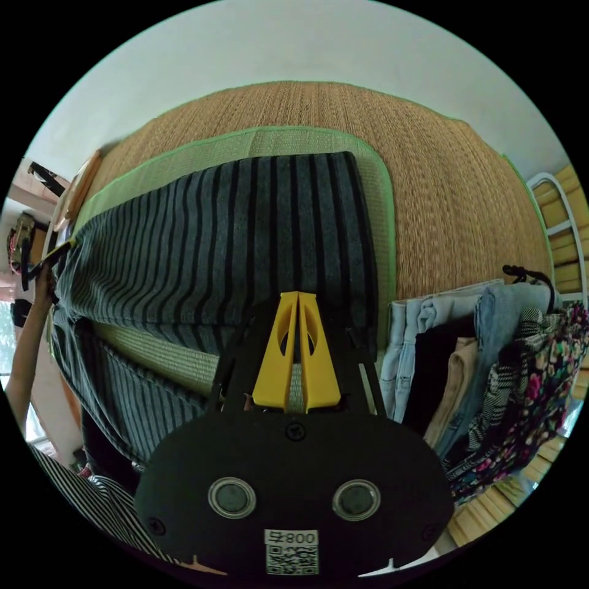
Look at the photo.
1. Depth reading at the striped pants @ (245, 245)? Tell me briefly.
Roughly 6.7 inches from the viewpoint.
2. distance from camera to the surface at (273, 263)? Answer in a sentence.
Its depth is about 6.6 inches.
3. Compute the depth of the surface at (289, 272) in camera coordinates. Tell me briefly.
Looks like 6.5 inches.
